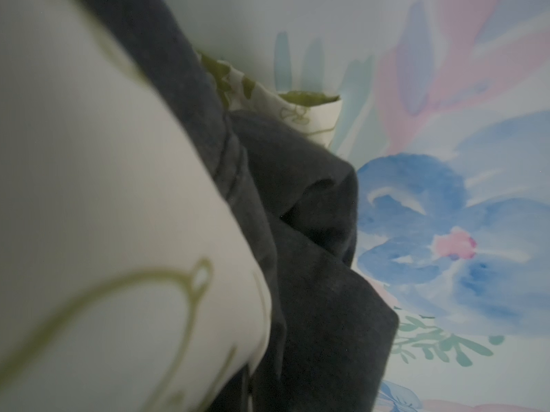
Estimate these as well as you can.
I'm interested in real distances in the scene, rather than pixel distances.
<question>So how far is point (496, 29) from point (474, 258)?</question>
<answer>108 millimeters.</answer>
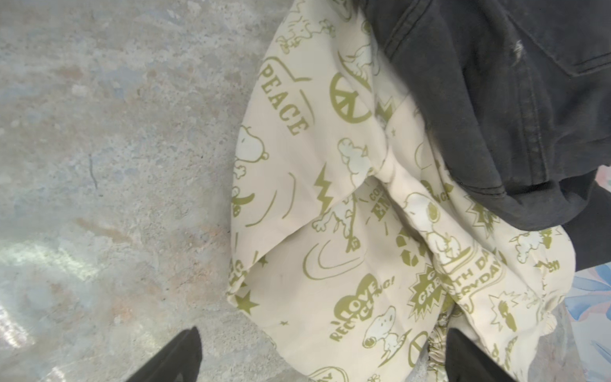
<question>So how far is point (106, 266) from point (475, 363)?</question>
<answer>192 millimeters.</answer>
